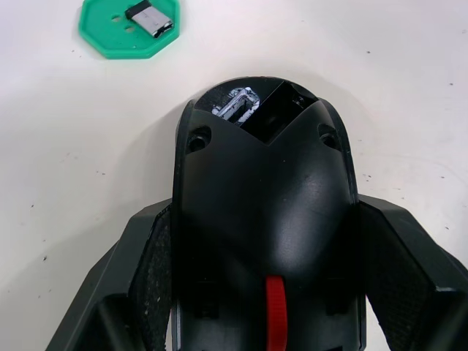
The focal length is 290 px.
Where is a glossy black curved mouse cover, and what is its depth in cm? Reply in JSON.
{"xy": [265, 199], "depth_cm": 8.2}
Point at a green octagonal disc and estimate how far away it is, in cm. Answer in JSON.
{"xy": [115, 36], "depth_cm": 13.2}
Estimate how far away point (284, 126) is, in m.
0.101
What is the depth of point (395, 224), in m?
0.070
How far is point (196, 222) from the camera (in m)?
0.080
